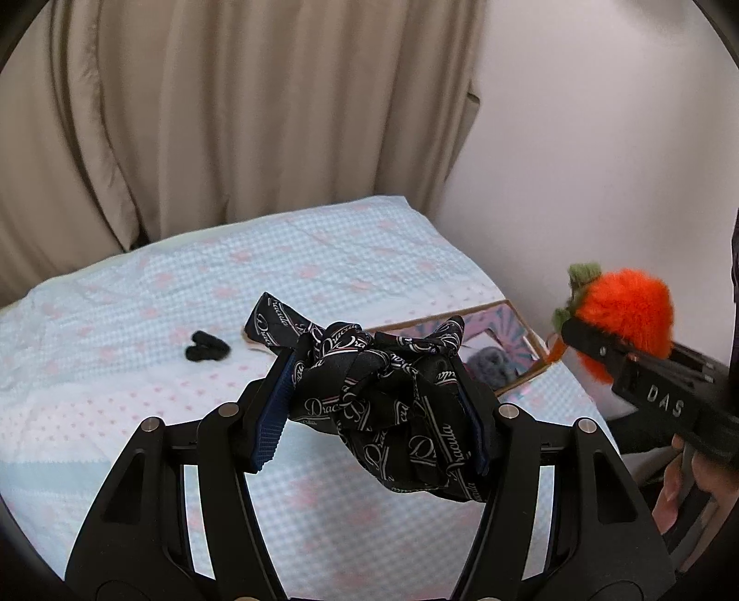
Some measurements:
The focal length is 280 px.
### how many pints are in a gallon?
there are 8 pints in a gallon.

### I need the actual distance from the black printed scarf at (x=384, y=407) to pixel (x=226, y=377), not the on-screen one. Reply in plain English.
About 48.2 cm, straight-line.

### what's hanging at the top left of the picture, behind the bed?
a beige curtain

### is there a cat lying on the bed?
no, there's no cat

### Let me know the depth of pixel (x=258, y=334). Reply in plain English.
Approximately 14.4 cm.

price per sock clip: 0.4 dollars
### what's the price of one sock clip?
0.4 dollars

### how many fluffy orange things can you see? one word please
one

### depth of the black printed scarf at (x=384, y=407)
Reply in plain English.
Roughly 9.5 cm.

